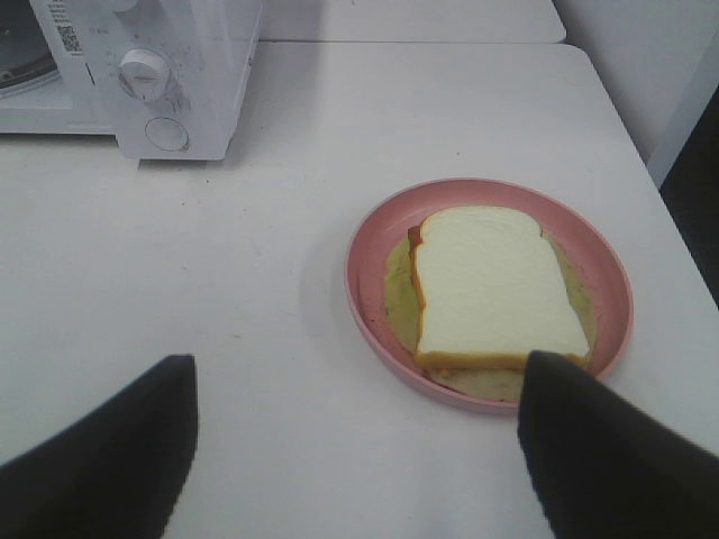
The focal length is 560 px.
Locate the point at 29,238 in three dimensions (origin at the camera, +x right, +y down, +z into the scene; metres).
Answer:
(-0.276, -0.008, 0.475)

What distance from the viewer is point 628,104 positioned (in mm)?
619

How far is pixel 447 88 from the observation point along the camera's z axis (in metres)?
0.63

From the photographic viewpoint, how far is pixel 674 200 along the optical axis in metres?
0.60

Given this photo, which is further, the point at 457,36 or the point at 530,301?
the point at 457,36

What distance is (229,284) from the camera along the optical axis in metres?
0.44

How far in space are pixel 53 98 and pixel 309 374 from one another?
0.33m

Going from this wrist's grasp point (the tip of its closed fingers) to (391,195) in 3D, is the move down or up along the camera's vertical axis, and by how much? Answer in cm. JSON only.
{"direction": "up", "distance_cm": 7.4}

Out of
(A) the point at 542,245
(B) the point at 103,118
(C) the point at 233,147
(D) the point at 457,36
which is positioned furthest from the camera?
(D) the point at 457,36

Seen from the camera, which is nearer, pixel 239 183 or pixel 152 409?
pixel 152 409

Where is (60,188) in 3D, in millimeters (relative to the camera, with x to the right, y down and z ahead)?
(-273, -54, 518)

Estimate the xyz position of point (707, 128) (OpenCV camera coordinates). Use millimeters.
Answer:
(334, -114, 544)

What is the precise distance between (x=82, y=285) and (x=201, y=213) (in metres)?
0.11

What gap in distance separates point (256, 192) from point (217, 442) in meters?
0.23

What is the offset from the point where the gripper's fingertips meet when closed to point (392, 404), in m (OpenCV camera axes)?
(0.022, 0.074, 0.257)

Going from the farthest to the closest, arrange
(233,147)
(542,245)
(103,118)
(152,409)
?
(233,147), (103,118), (542,245), (152,409)

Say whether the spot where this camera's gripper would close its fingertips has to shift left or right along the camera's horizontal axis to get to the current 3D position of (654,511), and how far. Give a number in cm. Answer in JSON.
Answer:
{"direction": "right", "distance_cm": 3.8}

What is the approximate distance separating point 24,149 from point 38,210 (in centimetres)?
9.4

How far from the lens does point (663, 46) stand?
554mm

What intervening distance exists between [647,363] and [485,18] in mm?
513

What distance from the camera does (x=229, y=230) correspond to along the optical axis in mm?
484

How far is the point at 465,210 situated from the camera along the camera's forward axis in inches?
16.95

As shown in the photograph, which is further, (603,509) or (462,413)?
(462,413)

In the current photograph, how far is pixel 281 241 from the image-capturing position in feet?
1.56

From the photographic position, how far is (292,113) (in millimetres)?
598

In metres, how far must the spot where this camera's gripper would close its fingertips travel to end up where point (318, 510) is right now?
0.25

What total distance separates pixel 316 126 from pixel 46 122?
245mm
